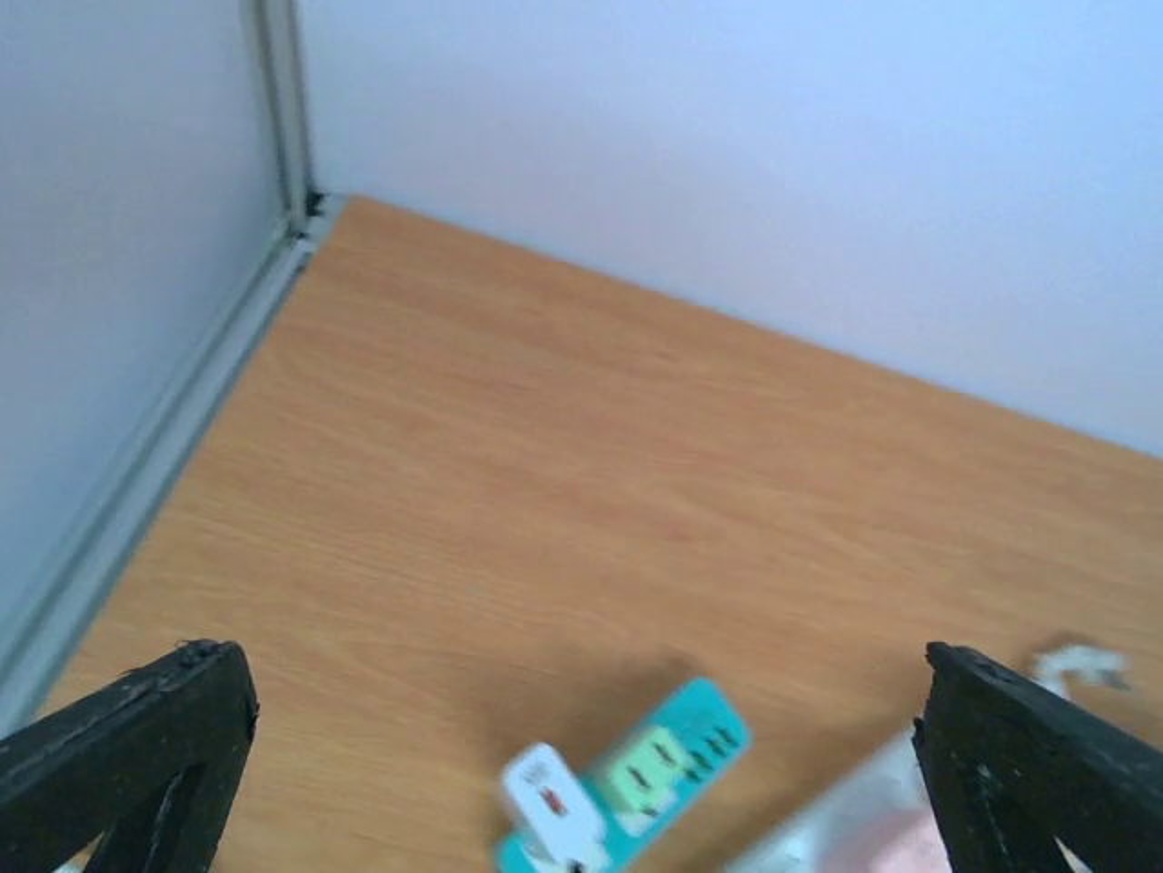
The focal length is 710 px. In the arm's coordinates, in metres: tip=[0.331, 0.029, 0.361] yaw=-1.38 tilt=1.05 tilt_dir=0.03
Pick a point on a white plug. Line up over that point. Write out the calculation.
White plug: at (551, 808)
Spot straight below the gripper: (412, 835)
Offset right in the image ~ 0.058 m
Offset up in the image ~ 0.008 m
Image right, in the arm's axes = (cos(yaw), sin(yaw)) = (cos(-1.38), sin(-1.38)) = (0.190, -0.982)
Image up, in the arm's axes = (-sin(yaw), cos(yaw)) = (0.982, 0.190)
Move = offset right * image right + offset up * image up = 0.058 * (0.190, -0.982) + 0.008 * (0.982, 0.190) = (0.019, -0.055) m
New position = tip + move = (0.331, 0.029) + (0.019, -0.055) = (0.350, -0.026) m
Length of the move = sqrt(0.019**2 + (-0.055)**2) = 0.058 m
Lined up already (within 0.02 m)? 0.058 >= 0.02, so no
